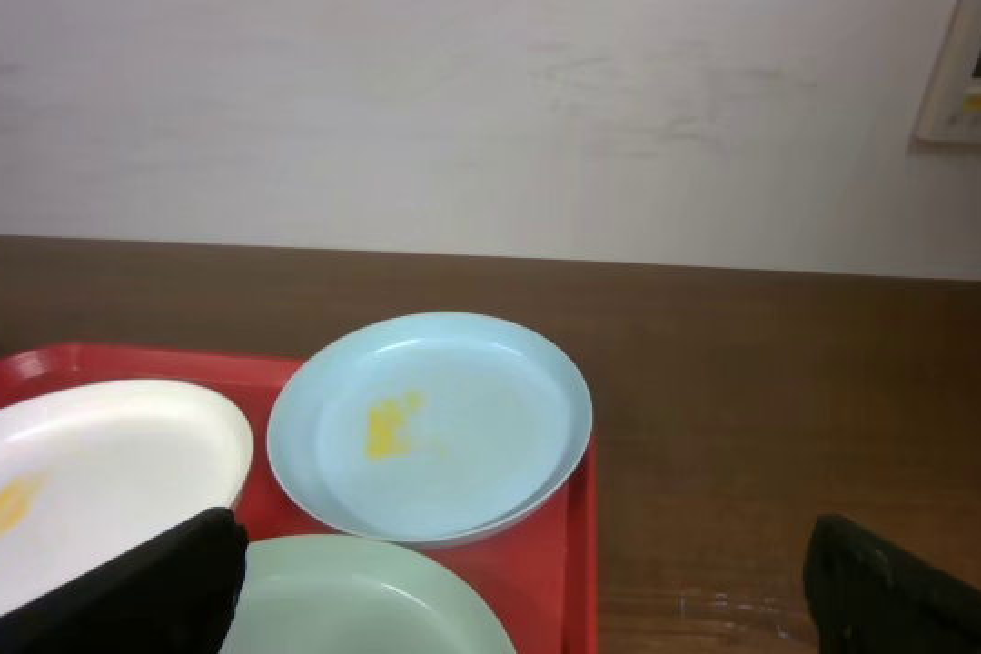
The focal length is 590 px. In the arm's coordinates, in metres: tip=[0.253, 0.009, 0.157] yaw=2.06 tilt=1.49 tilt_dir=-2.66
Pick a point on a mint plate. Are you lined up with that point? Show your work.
Mint plate: pixel (373, 600)
Spot straight below the gripper: below the picture
Gap right in the picture ~ -0.063 m
Gap up in the picture ~ 0.101 m
Picture right, in the arm's axes = (cos(yaw), sin(yaw)) = (cos(2.06), sin(2.06)) = (-0.470, 0.883)
Picture up, in the arm's axes = (-sin(yaw), cos(yaw)) = (-0.883, -0.470)
Move = gap right * picture right + gap up * picture up = -0.063 * (-0.470, 0.883) + 0.101 * (-0.883, -0.470) = (-0.060, -0.103) m
Goal = tip + move = (0.253, 0.009) + (-0.060, -0.103) = (0.193, -0.094) m
Length of the move = sqrt((-0.060)**2 + (-0.103)**2) = 0.119 m
Lined up (within 0.02 m)? 0.119 >= 0.02, so no
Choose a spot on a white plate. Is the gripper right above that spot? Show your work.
White plate: pixel (80, 491)
Spot straight below the gripper: below the picture
Gap right in the picture ~ -0.236 m
Gap up in the picture ~ 0.164 m
Picture right, in the arm's axes = (cos(yaw), sin(yaw)) = (cos(2.06), sin(2.06)) = (-0.470, 0.883)
Picture up, in the arm's axes = (-sin(yaw), cos(yaw)) = (-0.883, -0.470)
Move = gap right * picture right + gap up * picture up = -0.236 * (-0.470, 0.883) + 0.164 * (-0.883, -0.470) = (-0.034, -0.285) m
Goal = tip + move = (0.253, 0.009) + (-0.034, -0.285) = (0.219, -0.276) m
Length of the move = sqrt((-0.034)**2 + (-0.285)**2) = 0.287 m
Lined up (within 0.02 m)? 0.287 >= 0.02, so no
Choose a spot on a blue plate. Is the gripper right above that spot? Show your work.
Blue plate: pixel (429, 424)
Spot straight below the gripper: below the picture
Gap right in the picture ~ -0.054 m
Gap up in the picture ~ 0.219 m
Picture right, in the arm's axes = (cos(yaw), sin(yaw)) = (cos(2.06), sin(2.06)) = (-0.470, 0.883)
Picture up, in the arm's axes = (-sin(yaw), cos(yaw)) = (-0.883, -0.470)
Move = gap right * picture right + gap up * picture up = -0.054 * (-0.470, 0.883) + 0.219 * (-0.883, -0.470) = (-0.168, -0.151) m
Goal = tip + move = (0.253, 0.009) + (-0.168, -0.151) = (0.085, -0.142) m
Length of the move = sqrt((-0.168)**2 + (-0.151)**2) = 0.226 m
Lined up (within 0.02 m)? 0.226 >= 0.02, so no
